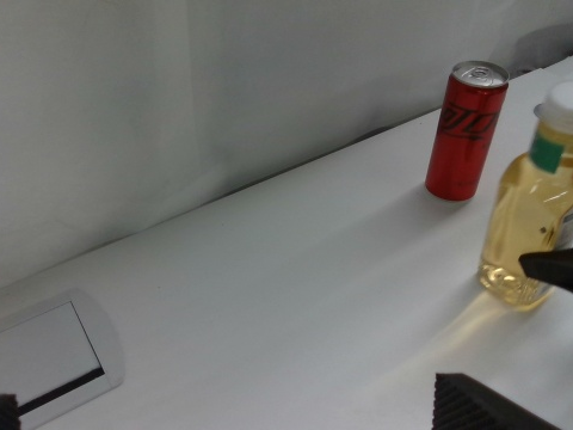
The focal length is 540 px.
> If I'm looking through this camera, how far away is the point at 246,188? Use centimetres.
It's roughly 63.0 cm from the lens.
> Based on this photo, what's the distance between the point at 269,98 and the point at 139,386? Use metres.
0.320 m
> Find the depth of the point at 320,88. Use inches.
Approximately 24.5 in.
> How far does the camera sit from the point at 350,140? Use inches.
Around 27.9 in.
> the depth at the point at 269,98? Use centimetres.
The camera is 58.2 cm from the point at 269,98.
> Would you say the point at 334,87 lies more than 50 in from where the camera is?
nope
